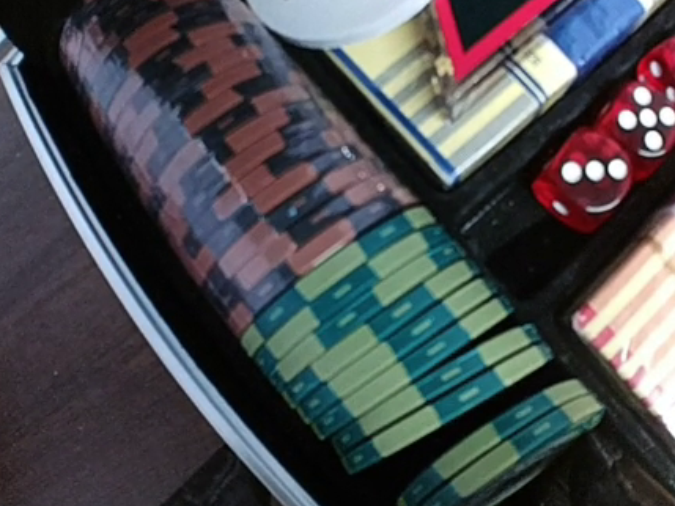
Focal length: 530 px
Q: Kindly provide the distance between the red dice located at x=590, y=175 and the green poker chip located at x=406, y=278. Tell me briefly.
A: Just about 46 mm.
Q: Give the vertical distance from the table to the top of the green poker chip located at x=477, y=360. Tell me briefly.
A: Its top is 44 mm up.
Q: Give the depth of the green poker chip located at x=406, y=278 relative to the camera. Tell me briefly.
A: Close to 73 mm.
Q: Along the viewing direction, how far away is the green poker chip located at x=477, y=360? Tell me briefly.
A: I'd estimate 71 mm.
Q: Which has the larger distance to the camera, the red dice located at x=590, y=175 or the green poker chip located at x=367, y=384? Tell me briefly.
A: Farther: the red dice
